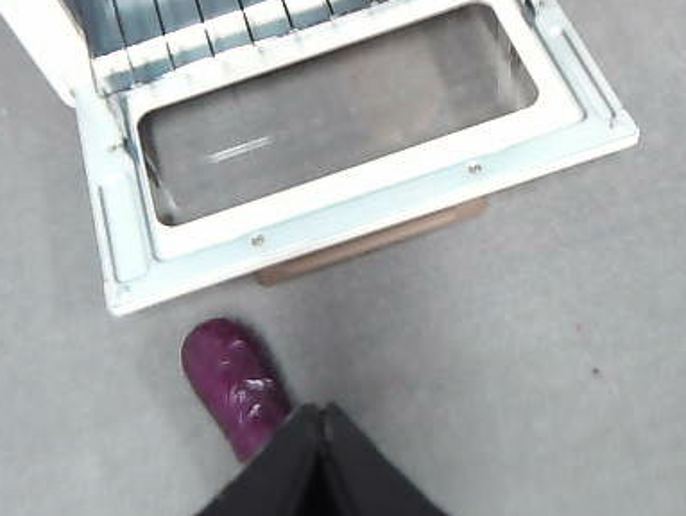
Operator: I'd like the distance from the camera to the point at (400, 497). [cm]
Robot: ~9.7 centimeters.
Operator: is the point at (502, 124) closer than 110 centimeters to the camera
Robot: Yes.
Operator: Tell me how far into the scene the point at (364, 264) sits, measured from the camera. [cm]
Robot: ~47.0 centimeters.
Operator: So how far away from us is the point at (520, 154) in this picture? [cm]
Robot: ~43.2 centimeters.
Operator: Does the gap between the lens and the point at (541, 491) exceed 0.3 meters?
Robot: Yes.
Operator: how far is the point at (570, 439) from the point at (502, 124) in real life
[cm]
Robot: ~17.0 centimeters.
